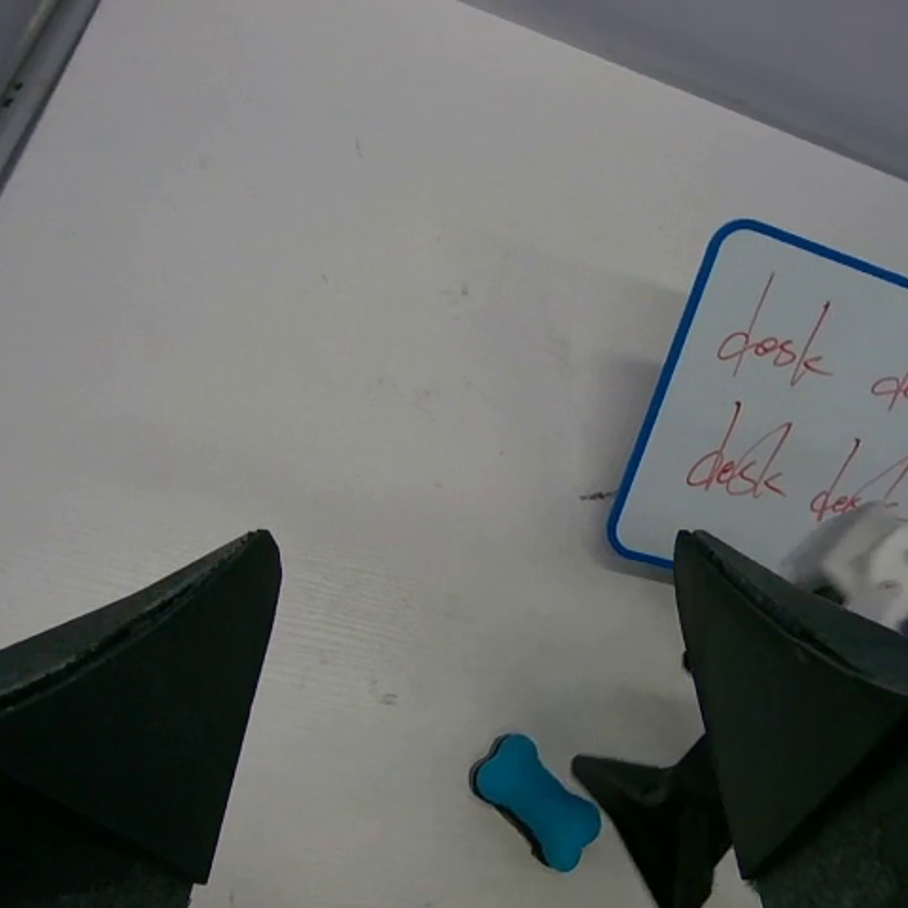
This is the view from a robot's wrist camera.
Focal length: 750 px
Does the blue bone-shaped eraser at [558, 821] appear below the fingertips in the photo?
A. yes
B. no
A
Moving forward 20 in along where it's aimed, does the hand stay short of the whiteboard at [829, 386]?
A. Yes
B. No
B
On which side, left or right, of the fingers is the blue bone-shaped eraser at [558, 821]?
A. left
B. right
B
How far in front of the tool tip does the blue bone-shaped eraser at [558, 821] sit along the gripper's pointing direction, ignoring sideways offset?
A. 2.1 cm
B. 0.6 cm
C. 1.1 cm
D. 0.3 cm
A
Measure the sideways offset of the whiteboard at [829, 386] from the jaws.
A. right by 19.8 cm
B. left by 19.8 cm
A
